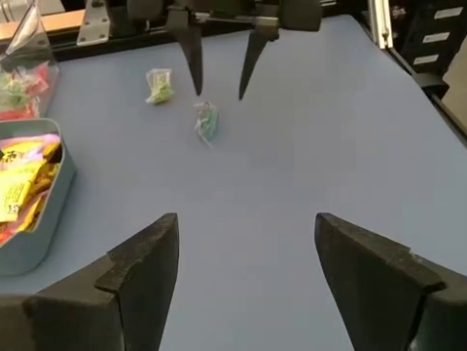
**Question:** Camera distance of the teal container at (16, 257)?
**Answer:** 0.264 metres

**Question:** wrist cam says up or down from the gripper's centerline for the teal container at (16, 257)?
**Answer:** down

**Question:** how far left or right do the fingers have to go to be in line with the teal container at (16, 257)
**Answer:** 0.181 metres left

